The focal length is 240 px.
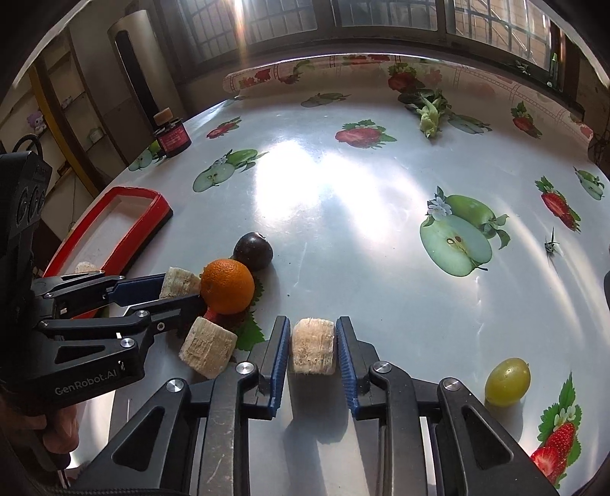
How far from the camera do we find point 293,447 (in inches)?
3.76

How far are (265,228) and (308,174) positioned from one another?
76 millimetres

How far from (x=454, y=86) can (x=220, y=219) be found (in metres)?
0.483

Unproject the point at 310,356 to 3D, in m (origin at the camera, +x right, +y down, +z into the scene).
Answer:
(0.000, 0.044, 0.104)

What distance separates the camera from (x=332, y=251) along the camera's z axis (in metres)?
0.162

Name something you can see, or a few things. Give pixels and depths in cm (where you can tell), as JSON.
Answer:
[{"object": "orange", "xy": [227, 286], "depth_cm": 12.8}, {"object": "green grape", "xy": [506, 382]}]

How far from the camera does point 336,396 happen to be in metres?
0.109

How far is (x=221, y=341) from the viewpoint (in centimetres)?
11.7

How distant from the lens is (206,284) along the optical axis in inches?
5.13

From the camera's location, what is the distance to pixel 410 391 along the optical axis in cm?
6.4

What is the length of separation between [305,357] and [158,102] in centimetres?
206.7

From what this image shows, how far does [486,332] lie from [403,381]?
3.37 inches

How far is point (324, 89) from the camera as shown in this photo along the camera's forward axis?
39.9cm

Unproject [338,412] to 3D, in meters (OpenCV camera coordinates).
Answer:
(0.014, 0.078, 0.104)

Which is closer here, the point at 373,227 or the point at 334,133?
the point at 373,227

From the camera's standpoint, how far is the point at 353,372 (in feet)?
0.254

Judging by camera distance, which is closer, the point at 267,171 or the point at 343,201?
the point at 343,201
